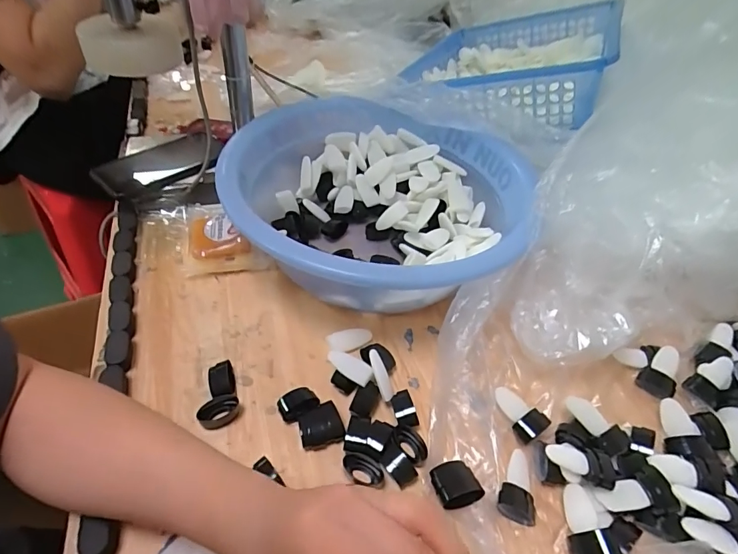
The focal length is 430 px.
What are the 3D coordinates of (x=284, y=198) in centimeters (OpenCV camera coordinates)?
(-10.9, -10.1, 55.8)

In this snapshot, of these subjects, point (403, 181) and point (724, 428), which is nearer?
point (724, 428)

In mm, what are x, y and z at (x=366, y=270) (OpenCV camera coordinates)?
(-2, -5, 357)

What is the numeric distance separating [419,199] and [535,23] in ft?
2.064

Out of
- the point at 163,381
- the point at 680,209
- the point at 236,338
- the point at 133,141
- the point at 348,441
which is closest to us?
the point at 348,441

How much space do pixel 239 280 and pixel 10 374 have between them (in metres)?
0.234

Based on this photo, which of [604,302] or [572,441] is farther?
[604,302]

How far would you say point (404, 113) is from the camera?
1.947 ft

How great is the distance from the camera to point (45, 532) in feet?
1.350

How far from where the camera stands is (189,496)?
253 mm

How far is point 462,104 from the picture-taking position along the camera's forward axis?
1.991 feet

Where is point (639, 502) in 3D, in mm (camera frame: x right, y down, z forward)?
(205, 170, 327)

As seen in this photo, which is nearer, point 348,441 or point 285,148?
point 348,441

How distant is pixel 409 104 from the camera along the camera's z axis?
1.893 ft

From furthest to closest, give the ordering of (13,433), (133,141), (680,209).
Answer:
(133,141), (680,209), (13,433)

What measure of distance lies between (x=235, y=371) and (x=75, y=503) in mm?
157

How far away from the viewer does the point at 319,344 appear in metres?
0.430

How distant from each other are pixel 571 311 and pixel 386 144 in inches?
13.92

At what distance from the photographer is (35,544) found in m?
0.394

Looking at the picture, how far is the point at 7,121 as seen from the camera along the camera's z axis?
29.32 inches

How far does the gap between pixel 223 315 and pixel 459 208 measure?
307 mm

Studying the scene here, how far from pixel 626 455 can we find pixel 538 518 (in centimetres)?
9.9

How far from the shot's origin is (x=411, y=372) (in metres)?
0.421
